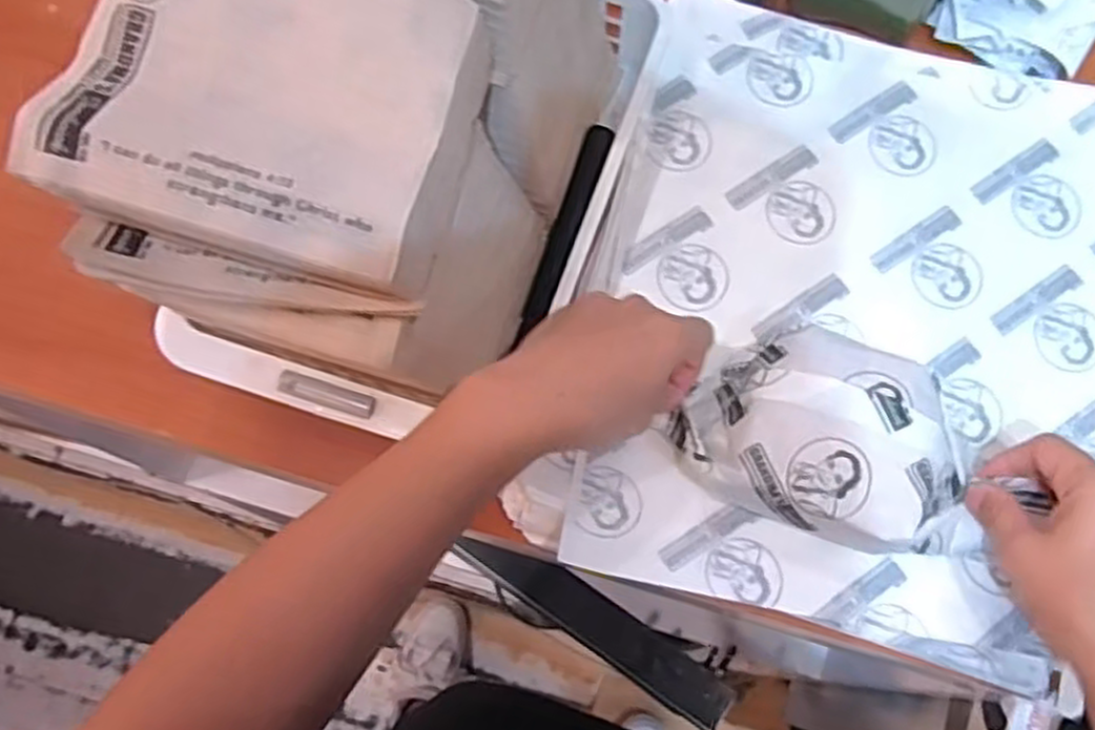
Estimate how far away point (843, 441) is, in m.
0.41
